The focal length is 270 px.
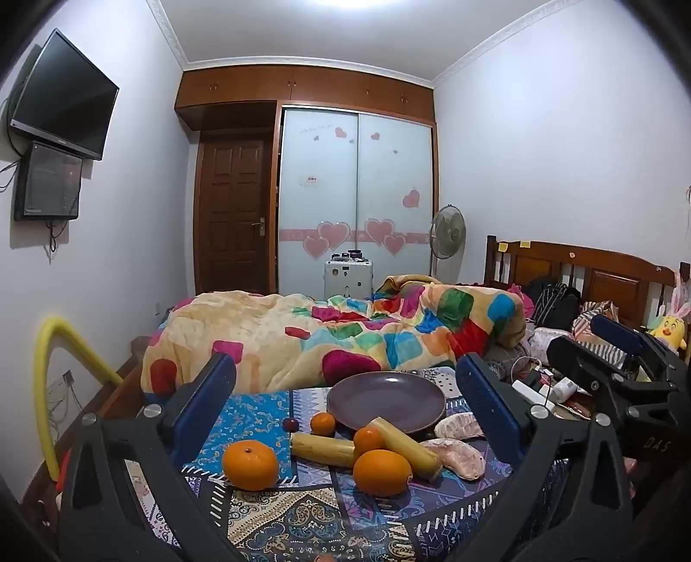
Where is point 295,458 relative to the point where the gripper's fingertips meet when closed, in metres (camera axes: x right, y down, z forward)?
(-0.066, 0.199, 0.155)

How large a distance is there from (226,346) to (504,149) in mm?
2002

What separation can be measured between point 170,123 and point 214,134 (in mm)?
709

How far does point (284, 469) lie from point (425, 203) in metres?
2.48

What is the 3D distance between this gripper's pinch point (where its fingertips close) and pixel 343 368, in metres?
0.52

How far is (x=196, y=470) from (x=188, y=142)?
3073mm

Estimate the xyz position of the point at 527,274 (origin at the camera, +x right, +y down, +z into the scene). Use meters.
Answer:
(1.129, -0.027, 1.376)

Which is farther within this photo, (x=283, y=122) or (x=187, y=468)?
(x=283, y=122)

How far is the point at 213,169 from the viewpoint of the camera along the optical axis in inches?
96.53

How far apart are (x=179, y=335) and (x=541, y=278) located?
5.493 feet

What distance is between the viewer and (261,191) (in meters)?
2.61

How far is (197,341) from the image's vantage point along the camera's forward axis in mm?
677

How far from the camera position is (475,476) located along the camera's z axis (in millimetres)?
220

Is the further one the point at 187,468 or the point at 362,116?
the point at 362,116

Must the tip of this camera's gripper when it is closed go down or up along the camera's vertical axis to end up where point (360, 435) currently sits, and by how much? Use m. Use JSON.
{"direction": "down", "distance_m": 0.144}

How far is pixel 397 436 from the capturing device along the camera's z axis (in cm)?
27.3

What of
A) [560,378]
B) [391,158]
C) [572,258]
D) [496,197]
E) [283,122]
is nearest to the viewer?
[560,378]

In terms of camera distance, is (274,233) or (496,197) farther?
(274,233)

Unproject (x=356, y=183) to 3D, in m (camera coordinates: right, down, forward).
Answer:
(0.084, -0.840, 2.237)

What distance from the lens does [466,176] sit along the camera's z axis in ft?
6.44

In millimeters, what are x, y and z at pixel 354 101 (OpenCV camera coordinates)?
(72, -1636, 2064)

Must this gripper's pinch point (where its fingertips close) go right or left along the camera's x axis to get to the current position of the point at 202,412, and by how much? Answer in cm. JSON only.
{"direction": "left", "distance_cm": 5.2}

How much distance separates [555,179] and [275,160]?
2071 millimetres

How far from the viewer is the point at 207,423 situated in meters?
0.08

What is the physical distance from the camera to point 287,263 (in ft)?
7.32

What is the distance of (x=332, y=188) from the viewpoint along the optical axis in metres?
2.21

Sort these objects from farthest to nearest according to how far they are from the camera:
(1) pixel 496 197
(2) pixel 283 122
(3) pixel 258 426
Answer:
(2) pixel 283 122 > (1) pixel 496 197 > (3) pixel 258 426
